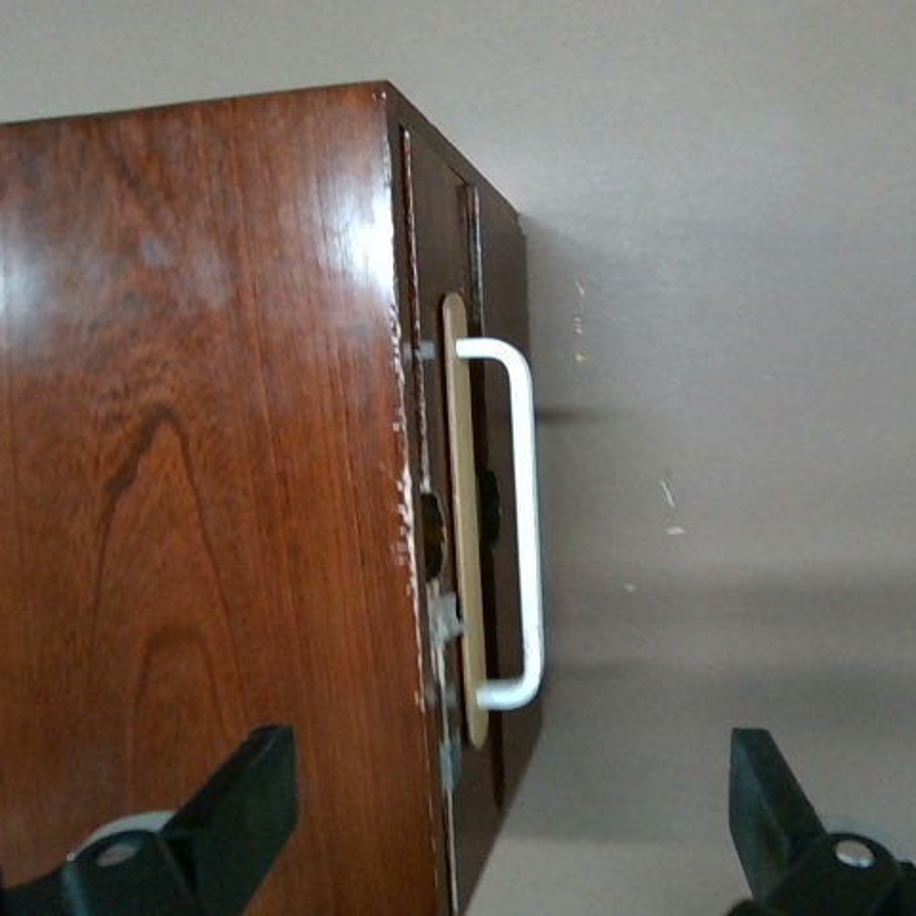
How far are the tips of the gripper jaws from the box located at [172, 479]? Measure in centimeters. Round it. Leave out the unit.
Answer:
20
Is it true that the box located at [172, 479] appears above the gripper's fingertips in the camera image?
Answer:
yes
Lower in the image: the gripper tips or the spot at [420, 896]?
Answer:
the spot at [420, 896]
